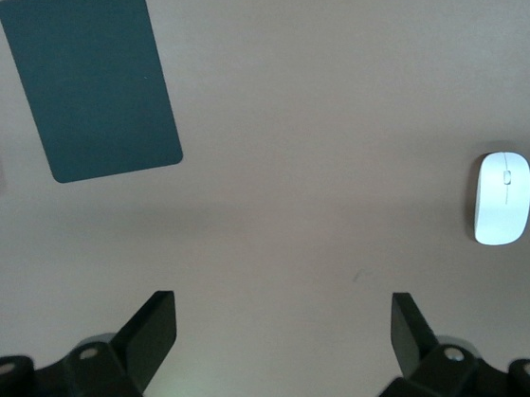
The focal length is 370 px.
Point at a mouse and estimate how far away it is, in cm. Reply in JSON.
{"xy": [504, 174], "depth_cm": 40.9}
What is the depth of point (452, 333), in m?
0.480
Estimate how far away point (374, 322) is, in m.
0.478
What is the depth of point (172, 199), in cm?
44.5
